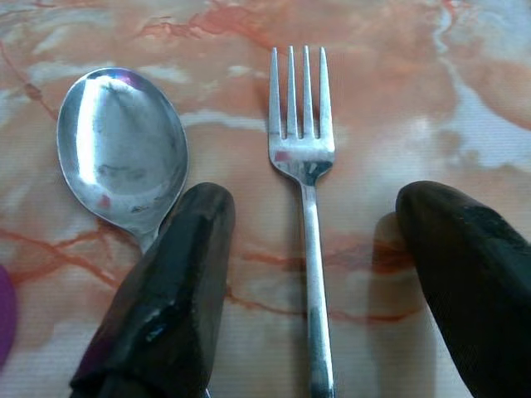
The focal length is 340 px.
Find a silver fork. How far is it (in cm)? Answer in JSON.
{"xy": [304, 157], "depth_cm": 11.5}
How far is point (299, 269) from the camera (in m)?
0.098
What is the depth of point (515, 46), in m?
0.147
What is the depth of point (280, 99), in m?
0.132
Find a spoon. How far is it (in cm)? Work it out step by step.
Location: (122, 147)
Opposite edges: (82, 202), (165, 97)
Apparent size = √((165 − 82)² + (202 − 97)²) = 134 px
Real size ≈ 4.8 cm
Distance = focal length × real size ÷ apparent size = 340 × 4.8 ÷ 134 = 12.2 cm
